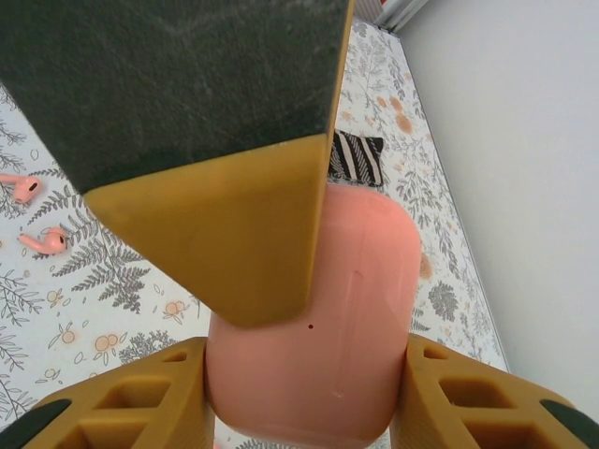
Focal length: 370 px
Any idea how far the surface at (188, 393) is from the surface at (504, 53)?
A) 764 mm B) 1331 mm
A)
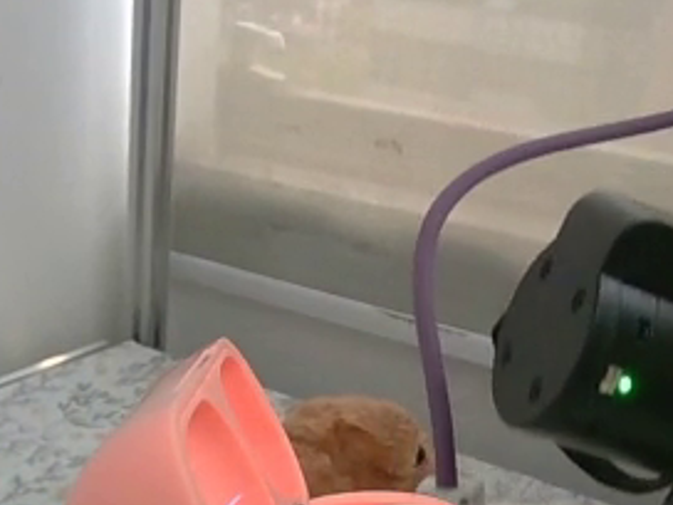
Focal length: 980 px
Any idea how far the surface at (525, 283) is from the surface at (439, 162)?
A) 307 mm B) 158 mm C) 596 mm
C)
